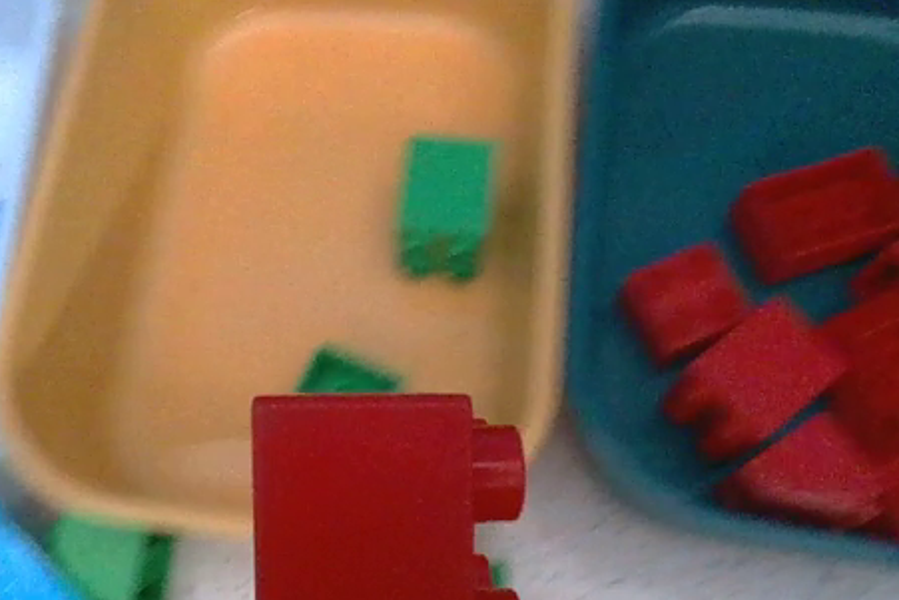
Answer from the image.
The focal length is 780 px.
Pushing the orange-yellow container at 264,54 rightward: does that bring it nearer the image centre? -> Yes.
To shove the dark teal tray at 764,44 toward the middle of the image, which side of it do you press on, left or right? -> Right.
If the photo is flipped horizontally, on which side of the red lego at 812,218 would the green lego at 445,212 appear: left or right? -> Right.
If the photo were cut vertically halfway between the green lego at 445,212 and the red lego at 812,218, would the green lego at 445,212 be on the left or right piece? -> Left.
